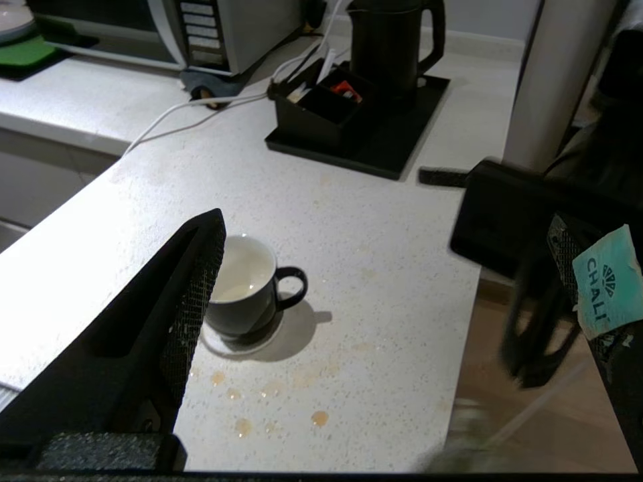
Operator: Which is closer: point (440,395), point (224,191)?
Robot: point (440,395)
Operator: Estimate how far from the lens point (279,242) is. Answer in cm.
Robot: 59.7
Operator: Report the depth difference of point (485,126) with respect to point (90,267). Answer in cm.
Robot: 22.5
